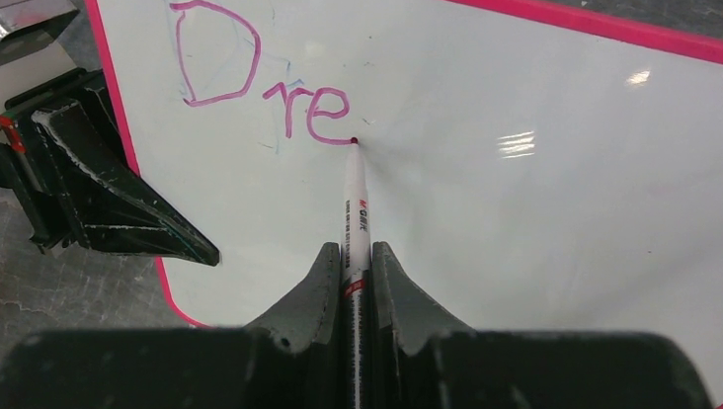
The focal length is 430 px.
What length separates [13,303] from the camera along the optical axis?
1.227 feet

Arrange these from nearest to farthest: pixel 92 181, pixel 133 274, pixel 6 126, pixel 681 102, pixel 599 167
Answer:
pixel 681 102, pixel 599 167, pixel 6 126, pixel 92 181, pixel 133 274

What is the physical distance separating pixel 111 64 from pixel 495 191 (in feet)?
0.628

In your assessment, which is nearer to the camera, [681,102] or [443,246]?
[681,102]

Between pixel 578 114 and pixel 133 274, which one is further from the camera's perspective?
pixel 133 274

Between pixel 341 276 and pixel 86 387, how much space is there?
88mm

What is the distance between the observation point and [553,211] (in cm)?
18.1

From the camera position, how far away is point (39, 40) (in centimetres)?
20.7

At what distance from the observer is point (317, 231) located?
0.232 meters

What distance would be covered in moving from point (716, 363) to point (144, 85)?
12.18 inches

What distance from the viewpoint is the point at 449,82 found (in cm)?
16.2

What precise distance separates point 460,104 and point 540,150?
37 millimetres

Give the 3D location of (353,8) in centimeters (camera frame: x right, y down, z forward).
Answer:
(-0.3, -7.2, 15.7)

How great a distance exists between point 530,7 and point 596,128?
0.051 meters

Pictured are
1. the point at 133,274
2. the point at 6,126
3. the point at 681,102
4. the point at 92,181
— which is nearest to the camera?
the point at 681,102

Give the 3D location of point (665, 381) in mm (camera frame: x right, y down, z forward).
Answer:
(23, 13, 32)

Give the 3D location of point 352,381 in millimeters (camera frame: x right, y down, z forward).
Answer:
(-2, 39, 94)

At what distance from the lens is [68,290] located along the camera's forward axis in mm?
372

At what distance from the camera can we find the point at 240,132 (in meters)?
0.207

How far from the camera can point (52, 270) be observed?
1.230 feet

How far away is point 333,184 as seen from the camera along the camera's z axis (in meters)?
0.208

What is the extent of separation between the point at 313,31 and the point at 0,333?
40.4 cm

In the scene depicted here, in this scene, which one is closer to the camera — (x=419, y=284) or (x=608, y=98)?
(x=608, y=98)
